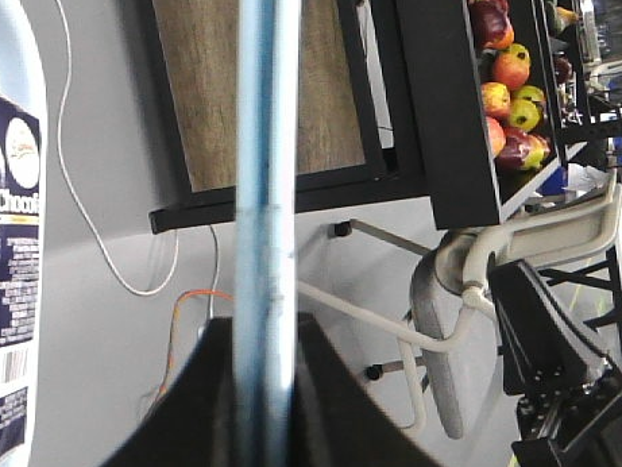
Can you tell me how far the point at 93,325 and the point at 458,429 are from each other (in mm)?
1003

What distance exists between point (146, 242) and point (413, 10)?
743 mm

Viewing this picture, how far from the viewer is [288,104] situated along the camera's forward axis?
98 millimetres

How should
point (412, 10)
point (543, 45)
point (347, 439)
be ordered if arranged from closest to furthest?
point (347, 439)
point (412, 10)
point (543, 45)

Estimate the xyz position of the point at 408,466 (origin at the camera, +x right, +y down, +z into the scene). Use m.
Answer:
(0.010, 0.025, 0.075)

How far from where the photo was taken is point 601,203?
1.610m

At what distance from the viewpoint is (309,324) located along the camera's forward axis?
111 millimetres

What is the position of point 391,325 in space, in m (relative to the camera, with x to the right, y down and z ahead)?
(0.203, 0.233, 1.726)

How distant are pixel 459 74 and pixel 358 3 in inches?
10.18

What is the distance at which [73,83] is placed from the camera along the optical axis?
1.286m

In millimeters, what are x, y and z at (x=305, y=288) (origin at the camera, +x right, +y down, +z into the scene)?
(-15, 149, 1832)

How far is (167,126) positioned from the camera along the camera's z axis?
144.2cm

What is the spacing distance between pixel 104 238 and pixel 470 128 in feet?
2.428

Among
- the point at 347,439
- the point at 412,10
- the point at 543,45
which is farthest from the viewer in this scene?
the point at 543,45

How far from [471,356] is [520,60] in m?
0.831

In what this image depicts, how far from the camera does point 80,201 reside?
1.281m

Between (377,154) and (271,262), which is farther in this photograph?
(377,154)

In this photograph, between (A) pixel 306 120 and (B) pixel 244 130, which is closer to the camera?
(B) pixel 244 130

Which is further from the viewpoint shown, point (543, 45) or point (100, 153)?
point (543, 45)

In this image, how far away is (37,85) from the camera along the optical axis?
0.232m

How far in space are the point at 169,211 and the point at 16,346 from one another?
125.4cm

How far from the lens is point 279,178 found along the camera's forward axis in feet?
0.320

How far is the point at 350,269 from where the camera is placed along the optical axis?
2310mm
